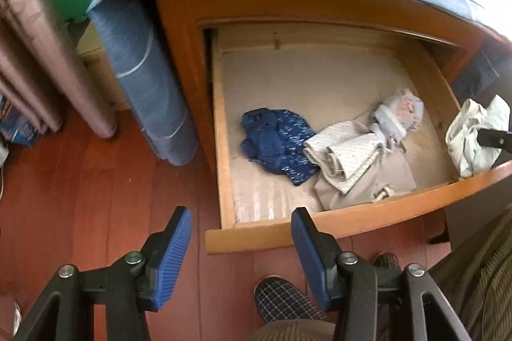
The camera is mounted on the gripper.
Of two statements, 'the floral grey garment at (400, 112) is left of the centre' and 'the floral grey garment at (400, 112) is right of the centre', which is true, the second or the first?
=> The second
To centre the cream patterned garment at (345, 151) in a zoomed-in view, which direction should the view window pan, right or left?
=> Right
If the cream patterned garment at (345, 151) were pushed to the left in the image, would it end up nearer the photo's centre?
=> Yes
